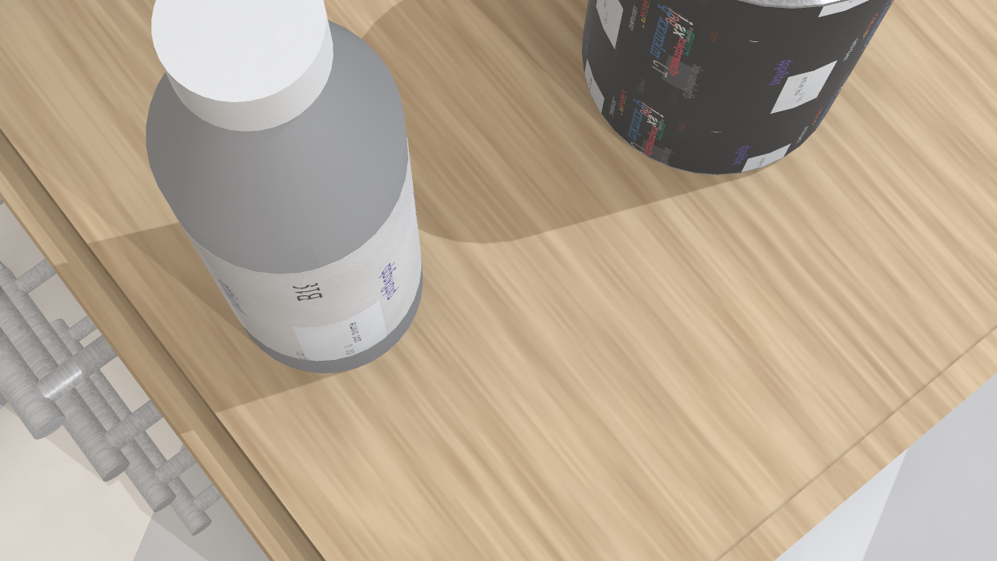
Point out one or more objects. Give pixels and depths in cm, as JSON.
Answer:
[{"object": "bottle", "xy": [288, 175], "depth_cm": 27.3}]

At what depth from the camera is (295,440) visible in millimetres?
388

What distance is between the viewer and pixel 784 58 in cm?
33.4

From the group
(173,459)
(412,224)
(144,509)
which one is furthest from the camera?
(144,509)

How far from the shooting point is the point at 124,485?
0.729m

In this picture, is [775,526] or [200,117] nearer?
[200,117]

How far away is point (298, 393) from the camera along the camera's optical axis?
39.2cm

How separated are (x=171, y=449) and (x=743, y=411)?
416 millimetres

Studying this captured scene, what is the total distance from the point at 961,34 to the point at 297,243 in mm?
232

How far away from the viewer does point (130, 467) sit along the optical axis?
0.596m

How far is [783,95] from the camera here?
1.168 feet

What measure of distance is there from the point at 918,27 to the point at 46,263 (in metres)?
0.377

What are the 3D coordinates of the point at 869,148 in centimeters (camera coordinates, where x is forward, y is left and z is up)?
(41.4, -10.6, 3.8)

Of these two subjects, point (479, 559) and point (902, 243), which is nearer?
point (479, 559)

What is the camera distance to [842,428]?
391 mm

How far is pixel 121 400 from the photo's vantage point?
69.2cm

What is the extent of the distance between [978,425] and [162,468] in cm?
41.1

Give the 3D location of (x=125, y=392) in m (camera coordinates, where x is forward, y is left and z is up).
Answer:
(0.742, 0.191, -0.057)
